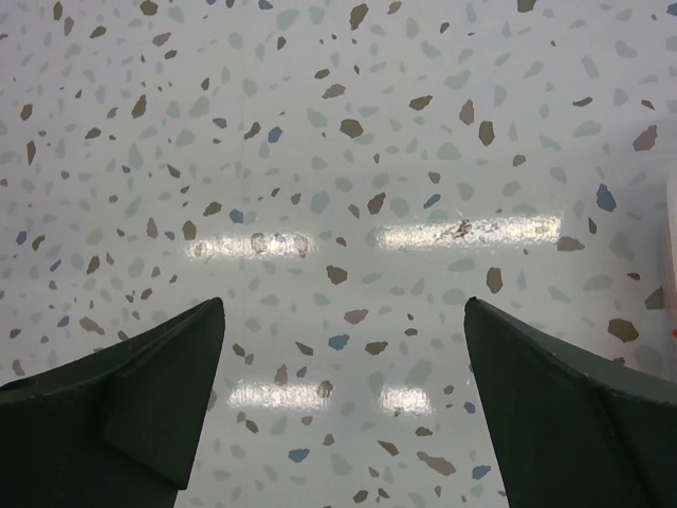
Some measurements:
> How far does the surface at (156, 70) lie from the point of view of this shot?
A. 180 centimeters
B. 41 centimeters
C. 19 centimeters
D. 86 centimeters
B
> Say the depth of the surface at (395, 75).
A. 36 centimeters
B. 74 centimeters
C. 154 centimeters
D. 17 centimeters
A
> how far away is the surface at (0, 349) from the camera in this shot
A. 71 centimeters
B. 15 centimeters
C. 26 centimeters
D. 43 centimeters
D
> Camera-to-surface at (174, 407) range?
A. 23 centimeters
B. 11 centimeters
B
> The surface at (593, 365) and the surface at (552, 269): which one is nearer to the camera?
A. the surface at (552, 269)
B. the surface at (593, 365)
B
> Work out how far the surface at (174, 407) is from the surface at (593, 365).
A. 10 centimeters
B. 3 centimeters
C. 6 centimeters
A
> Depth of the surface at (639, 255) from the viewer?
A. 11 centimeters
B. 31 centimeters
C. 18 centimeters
B
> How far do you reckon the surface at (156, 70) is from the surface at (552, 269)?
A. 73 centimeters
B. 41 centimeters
B
